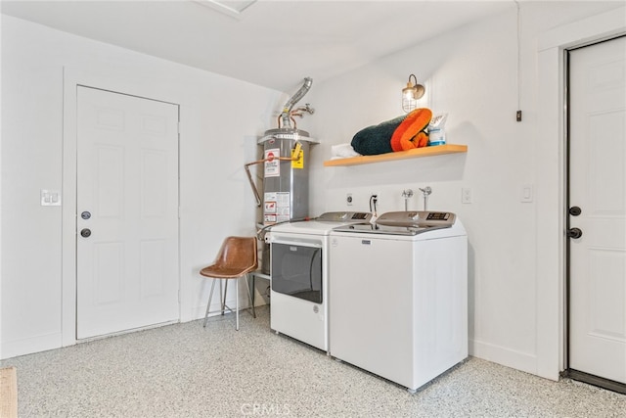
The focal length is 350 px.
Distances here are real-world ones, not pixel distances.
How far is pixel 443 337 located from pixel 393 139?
137 cm

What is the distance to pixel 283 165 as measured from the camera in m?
3.45

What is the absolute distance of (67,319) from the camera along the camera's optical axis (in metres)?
2.68

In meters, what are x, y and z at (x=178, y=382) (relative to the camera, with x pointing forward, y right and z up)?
(2.12, -0.81, -1.04)

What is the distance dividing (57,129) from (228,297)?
2.04m

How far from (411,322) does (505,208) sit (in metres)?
1.02

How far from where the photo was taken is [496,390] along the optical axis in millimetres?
2010

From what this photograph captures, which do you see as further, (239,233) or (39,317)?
(239,233)

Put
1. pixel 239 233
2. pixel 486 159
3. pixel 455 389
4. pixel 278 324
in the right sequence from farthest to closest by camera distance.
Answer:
1. pixel 239 233
2. pixel 278 324
3. pixel 486 159
4. pixel 455 389

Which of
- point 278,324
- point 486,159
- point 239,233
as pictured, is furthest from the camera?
point 239,233

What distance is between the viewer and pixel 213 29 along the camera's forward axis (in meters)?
2.63

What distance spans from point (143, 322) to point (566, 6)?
3.79 m

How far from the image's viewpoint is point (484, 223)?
2.41 m

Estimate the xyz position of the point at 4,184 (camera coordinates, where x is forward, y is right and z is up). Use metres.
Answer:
(2.45, -2.13, 0.17)

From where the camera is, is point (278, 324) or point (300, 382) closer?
point (300, 382)

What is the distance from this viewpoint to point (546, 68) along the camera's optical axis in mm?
2150

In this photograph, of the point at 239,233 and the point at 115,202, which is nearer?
the point at 115,202

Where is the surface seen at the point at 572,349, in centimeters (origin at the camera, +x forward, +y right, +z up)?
(216, 158, -86)

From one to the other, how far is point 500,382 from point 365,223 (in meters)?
1.34

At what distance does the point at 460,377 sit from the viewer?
2168mm

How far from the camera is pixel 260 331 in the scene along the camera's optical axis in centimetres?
300

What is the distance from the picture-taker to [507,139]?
2307 millimetres

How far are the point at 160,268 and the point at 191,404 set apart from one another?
1549 millimetres
